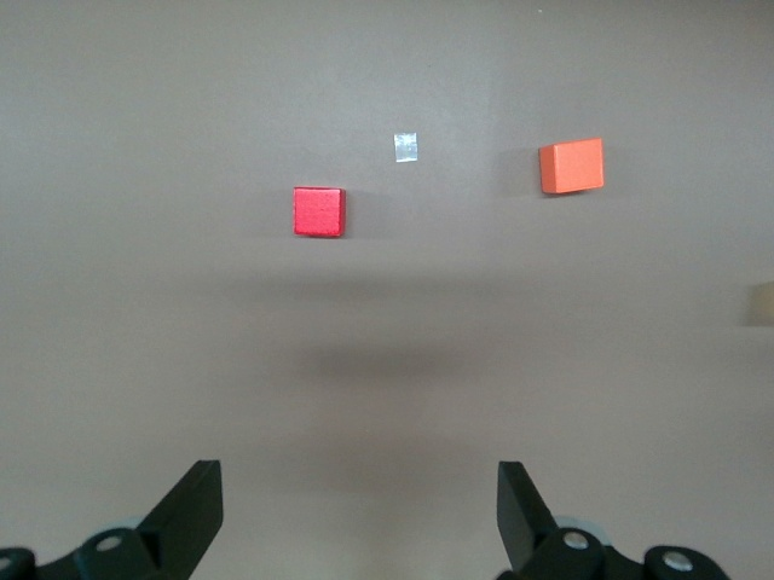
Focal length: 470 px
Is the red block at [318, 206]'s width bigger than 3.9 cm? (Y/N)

Y.

